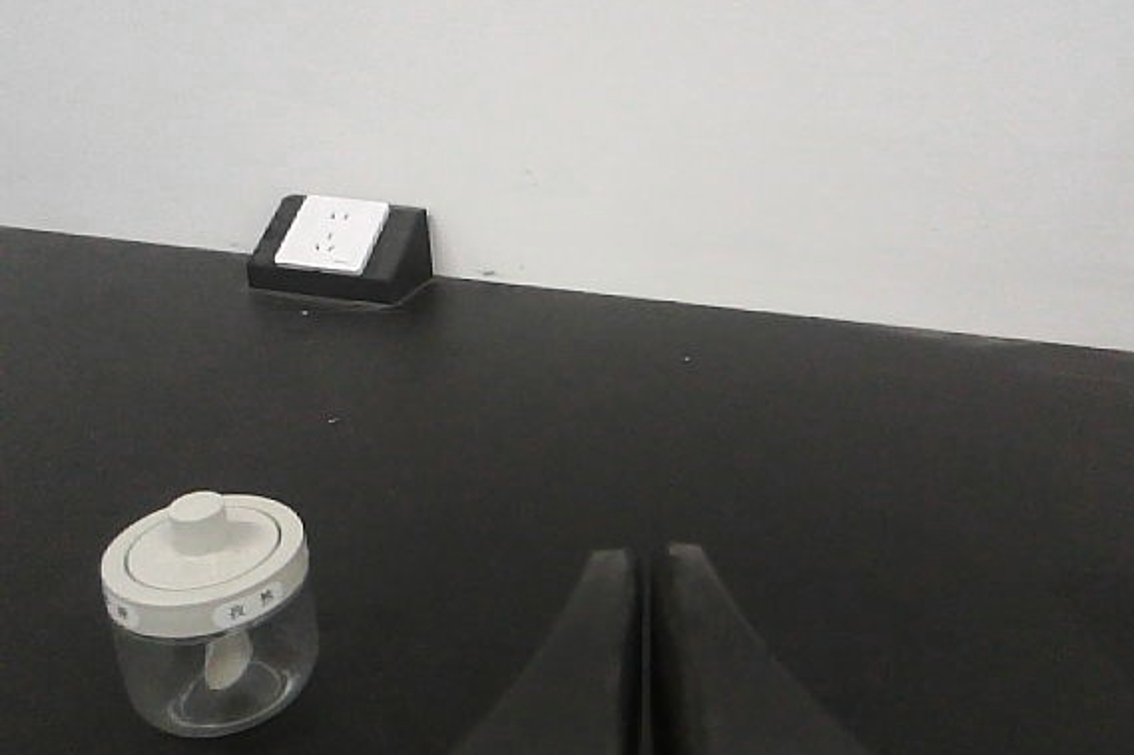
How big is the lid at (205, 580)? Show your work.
True size ≈ 5.9 cm
Edge pixels: (205, 493), (205, 634)
Size in the image = 634 − 493 = 141 px
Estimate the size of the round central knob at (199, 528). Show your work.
True size ≈ 2.6 cm
Edge pixels: (192, 492), (205, 553)
Size in the image = √((205 − 192)² + (553 − 492)²) = 62 px
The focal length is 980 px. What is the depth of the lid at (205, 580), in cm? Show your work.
Depth = focal length × true size / size in the image = 980 × 5.9 / 141 = 41.0 cm
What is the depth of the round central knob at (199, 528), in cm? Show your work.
Depth = focal length × true size / size in the image = 980 × 2.6 / 62 = 41.1 cm
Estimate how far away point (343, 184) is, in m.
0.961
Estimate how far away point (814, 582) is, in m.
0.548
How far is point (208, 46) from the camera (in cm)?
92.9
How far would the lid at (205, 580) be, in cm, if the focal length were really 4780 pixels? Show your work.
Depth = focal length × true size / size in the image = 4780 × 5.9 / 141 = 200.0 cm
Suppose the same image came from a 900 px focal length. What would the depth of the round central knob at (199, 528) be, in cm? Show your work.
Depth = focal length × true size / size in the image = 900 × 2.6 / 62 = 37.7 cm
